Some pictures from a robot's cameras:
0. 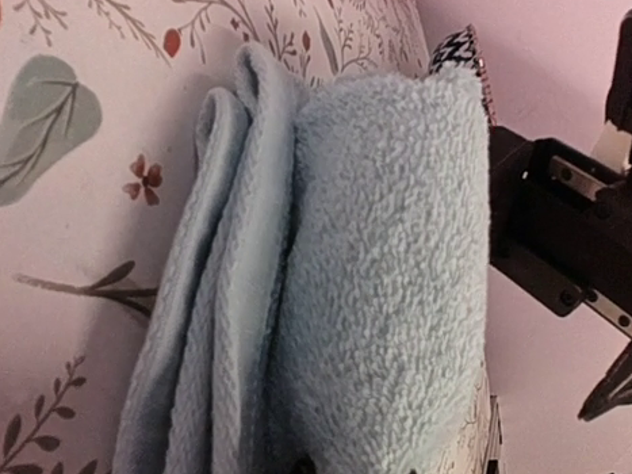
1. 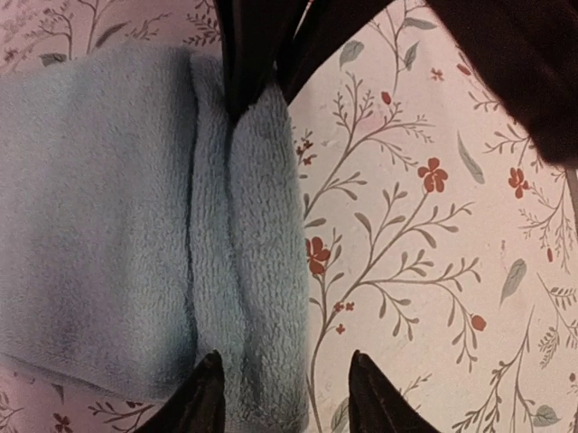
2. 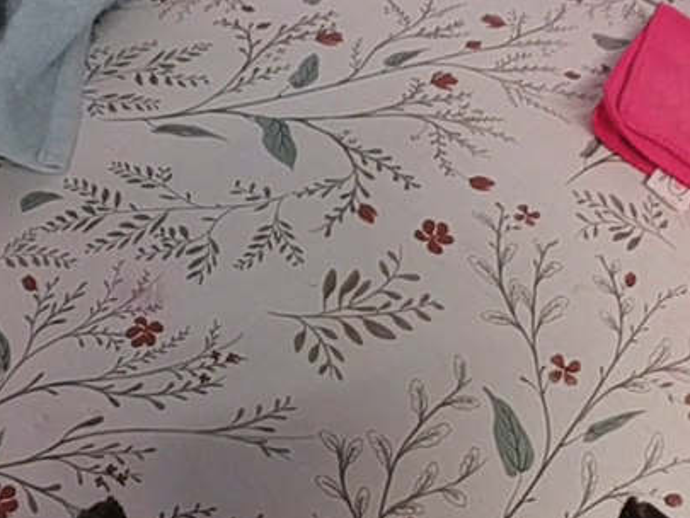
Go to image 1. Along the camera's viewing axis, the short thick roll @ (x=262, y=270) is 4 inches out.
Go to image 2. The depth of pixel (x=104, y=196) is 10 inches.
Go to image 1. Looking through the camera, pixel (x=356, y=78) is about 6 inches away.
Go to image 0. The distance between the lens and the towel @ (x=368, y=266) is 3 inches.
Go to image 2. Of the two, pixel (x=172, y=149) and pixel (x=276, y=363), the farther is pixel (x=172, y=149).
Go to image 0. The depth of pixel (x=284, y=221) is 4 inches.
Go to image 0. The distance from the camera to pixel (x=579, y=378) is 21 inches.
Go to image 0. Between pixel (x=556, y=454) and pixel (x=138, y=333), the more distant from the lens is pixel (x=556, y=454).
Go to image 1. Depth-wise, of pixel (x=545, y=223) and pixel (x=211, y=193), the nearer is pixel (x=211, y=193).
